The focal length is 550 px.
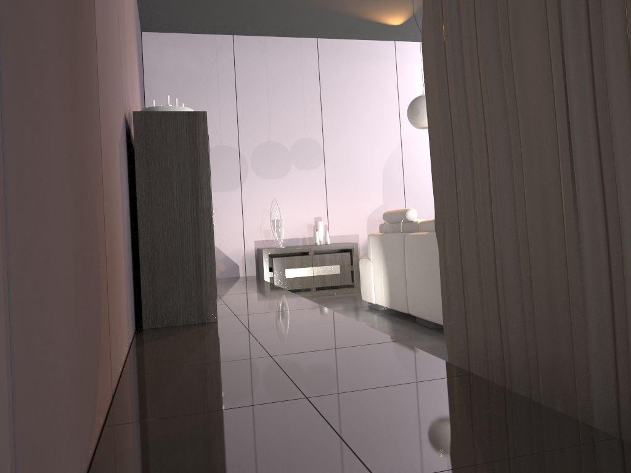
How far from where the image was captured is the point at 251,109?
6.25m

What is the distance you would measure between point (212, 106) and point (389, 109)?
2.13m

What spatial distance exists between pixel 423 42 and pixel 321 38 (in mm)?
4681

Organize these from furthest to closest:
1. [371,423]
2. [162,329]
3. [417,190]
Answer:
1. [417,190]
2. [162,329]
3. [371,423]

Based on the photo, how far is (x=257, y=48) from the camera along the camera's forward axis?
631 centimetres

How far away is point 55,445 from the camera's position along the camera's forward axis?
0.80 metres

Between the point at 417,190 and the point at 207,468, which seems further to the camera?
the point at 417,190

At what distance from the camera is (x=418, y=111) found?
15.2 feet

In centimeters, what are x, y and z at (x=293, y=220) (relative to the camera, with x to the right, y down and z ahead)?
(-26, 12, 632)

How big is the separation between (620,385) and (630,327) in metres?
0.15

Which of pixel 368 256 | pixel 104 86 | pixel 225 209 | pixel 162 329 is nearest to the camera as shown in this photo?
pixel 104 86

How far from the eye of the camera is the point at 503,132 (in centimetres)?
164

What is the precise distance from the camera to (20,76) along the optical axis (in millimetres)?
710

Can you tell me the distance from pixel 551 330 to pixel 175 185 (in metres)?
1.89

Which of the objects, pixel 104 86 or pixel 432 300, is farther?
pixel 432 300

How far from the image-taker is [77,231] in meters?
1.10

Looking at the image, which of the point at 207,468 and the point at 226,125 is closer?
the point at 207,468

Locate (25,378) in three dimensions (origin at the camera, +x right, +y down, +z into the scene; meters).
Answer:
(-0.35, 0.20, 0.66)

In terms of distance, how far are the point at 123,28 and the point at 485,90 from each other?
207cm

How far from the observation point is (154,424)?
51.1 inches

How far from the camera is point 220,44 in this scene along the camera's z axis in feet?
20.3

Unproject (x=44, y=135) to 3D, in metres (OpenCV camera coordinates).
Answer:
(-0.41, -0.11, 0.84)

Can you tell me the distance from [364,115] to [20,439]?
20.4ft
